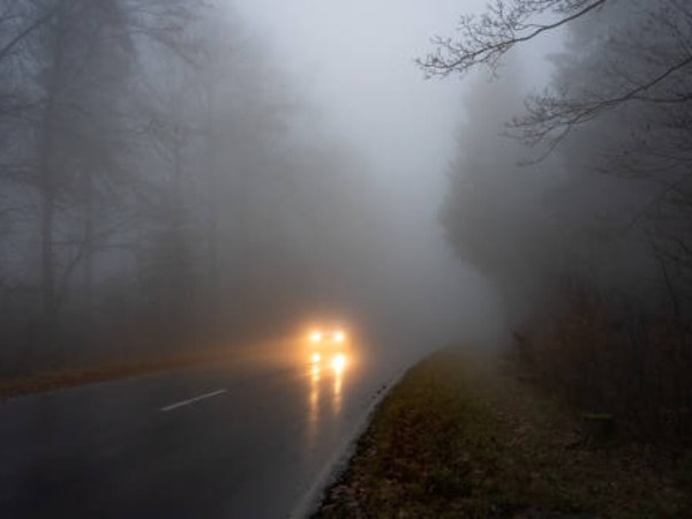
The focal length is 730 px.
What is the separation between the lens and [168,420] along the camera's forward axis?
12.0m

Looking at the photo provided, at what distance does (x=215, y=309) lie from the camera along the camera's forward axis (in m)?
33.5

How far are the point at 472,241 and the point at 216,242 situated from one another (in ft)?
55.1

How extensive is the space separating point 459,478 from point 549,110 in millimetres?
5390

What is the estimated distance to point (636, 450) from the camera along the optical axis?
31.0ft

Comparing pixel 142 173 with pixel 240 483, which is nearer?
pixel 240 483

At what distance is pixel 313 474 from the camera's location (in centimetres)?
884

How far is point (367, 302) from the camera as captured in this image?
239ft

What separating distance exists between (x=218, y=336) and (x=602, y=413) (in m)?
23.4

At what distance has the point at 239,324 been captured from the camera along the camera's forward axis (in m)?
35.5

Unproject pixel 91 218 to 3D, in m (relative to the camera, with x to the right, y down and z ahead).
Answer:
(-10.99, -1.77, 31.85)

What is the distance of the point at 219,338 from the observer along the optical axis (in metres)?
32.5

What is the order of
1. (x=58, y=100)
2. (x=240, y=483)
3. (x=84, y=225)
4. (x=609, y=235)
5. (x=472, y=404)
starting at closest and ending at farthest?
(x=240, y=483) → (x=472, y=404) → (x=609, y=235) → (x=58, y=100) → (x=84, y=225)

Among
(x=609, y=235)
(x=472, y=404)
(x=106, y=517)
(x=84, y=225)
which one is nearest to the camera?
(x=106, y=517)

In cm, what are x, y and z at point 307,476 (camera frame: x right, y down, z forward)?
(-46, 260, 873)

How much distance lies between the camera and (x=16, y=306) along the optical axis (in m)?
26.8

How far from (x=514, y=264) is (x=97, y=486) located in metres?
32.5

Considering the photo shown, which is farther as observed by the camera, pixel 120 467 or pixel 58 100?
pixel 58 100

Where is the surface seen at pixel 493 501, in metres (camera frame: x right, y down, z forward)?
(1.48, 2.42, 7.26)

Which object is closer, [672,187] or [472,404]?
[672,187]

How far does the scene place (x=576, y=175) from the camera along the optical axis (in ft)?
87.4

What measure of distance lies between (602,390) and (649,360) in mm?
1034

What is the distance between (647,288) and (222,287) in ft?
69.6
